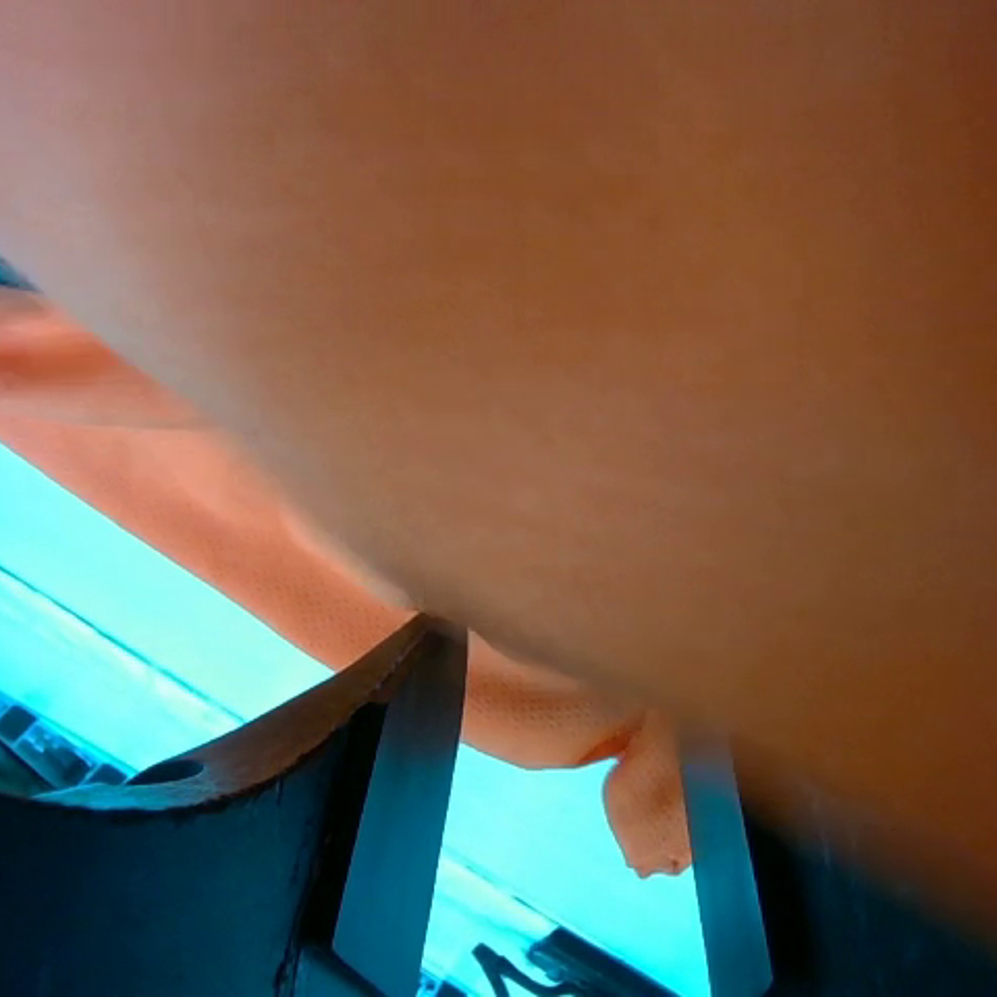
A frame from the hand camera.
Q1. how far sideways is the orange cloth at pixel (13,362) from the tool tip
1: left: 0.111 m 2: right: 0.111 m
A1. 1: left: 0.111 m

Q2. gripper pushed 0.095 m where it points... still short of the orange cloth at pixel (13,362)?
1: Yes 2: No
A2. 2: No

